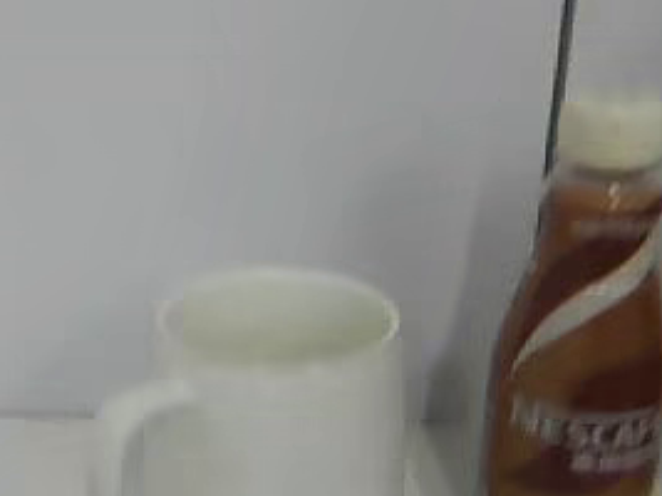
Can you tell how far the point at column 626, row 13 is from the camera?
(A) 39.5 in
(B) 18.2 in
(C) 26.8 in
(B)
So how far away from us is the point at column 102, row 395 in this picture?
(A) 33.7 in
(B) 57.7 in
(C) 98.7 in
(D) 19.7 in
(D)
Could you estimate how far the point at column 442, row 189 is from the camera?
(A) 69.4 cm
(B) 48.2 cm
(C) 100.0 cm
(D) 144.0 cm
(B)
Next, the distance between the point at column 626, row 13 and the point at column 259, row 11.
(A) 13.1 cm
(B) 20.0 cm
(A)
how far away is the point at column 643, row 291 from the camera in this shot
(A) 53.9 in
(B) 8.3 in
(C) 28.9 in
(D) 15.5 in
(D)
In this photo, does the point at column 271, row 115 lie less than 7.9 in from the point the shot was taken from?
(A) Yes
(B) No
(B)
